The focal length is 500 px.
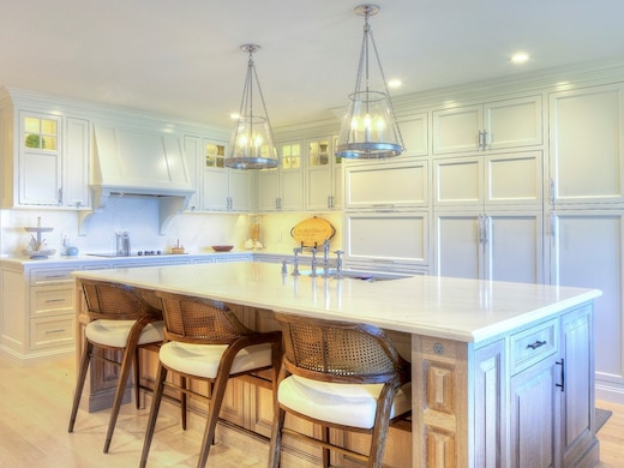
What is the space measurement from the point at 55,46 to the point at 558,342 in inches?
134

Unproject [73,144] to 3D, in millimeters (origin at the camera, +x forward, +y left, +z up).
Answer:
(4747, 2322, 871)

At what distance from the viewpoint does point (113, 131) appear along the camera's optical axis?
16.5 ft

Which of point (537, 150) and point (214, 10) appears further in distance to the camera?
point (537, 150)

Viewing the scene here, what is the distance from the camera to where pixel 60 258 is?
4.59 meters

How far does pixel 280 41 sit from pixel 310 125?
2611mm

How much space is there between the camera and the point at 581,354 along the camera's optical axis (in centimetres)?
237

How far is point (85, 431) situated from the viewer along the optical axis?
9.45ft

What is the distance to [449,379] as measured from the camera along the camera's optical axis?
1634mm

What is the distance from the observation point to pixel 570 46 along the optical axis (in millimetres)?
3312

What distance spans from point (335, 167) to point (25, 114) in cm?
314

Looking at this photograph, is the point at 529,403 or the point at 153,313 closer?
the point at 529,403

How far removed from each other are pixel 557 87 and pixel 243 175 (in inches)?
149

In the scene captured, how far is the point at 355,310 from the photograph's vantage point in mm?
1847

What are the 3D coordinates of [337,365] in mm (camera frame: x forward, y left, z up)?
(1756, -90, -464)

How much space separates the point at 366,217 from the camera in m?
4.88

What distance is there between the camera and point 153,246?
5.72 metres

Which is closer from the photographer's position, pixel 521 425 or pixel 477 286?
pixel 521 425

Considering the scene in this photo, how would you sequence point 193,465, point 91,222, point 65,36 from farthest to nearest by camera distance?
1. point 91,222
2. point 65,36
3. point 193,465

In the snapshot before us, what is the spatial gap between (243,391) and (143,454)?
22.2 inches

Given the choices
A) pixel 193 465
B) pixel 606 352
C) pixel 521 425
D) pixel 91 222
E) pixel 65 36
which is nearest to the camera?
pixel 521 425

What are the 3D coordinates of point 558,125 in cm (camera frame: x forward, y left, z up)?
(381, -186, 82)

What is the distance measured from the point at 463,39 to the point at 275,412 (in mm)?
2555
